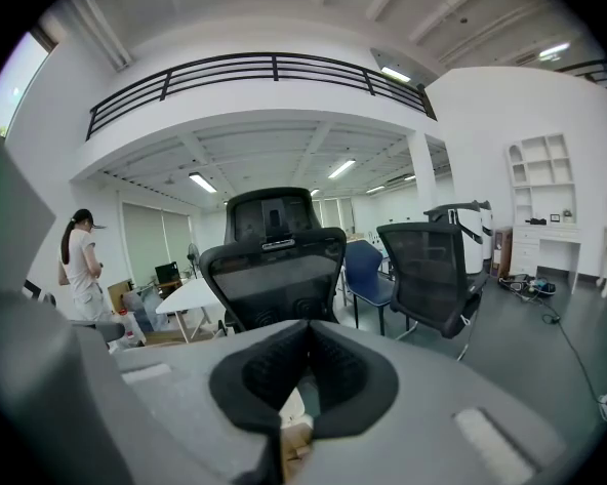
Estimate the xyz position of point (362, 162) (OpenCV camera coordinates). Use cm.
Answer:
(157.6, -216.6, 376.5)

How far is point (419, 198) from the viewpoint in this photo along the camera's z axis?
213.8 cm

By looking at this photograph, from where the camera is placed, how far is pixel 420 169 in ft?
6.620

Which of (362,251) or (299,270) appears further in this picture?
(362,251)

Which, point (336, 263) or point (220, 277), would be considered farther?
point (336, 263)

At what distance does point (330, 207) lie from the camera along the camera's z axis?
526.4 cm

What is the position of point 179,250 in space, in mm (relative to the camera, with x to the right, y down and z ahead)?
(-3924, 249, 4215)

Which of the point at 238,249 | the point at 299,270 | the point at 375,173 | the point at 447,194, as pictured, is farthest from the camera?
the point at 375,173

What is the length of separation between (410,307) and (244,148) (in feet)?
10.391

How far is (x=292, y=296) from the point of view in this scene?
59.7cm

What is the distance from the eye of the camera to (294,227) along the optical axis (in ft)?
1.588

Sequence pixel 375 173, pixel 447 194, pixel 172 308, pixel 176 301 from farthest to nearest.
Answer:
pixel 375 173, pixel 447 194, pixel 176 301, pixel 172 308

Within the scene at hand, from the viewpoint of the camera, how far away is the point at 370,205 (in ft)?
17.292

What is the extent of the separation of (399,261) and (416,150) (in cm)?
238.3

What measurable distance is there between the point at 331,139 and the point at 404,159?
2.379m

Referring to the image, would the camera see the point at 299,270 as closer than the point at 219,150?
Yes

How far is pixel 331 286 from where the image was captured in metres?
0.636

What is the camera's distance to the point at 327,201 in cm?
524.2

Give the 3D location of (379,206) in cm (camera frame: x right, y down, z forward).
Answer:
(287.6, -136.6, 541.8)

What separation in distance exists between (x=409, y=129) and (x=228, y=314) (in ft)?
10.621

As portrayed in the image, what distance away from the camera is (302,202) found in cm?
52.0

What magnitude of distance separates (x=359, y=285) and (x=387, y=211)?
4.811 m

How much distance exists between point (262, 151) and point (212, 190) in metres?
1.575
